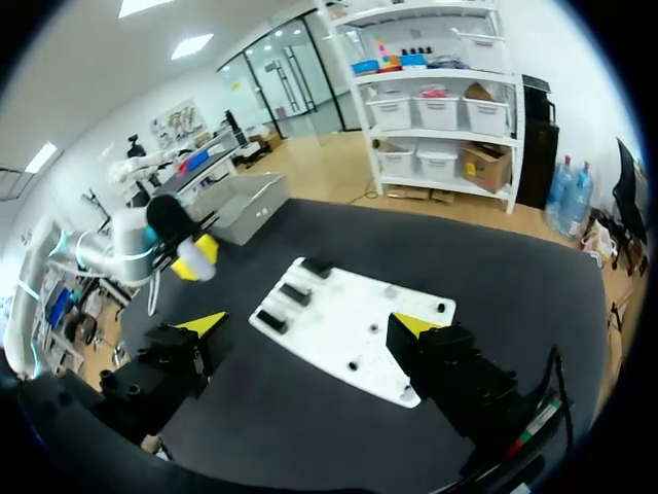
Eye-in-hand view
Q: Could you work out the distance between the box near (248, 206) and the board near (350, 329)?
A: 1.2 ft.
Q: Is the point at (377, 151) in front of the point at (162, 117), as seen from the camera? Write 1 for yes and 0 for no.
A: 1
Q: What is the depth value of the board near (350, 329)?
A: 0.9 ft.
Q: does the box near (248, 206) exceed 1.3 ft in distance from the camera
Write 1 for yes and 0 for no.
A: 1
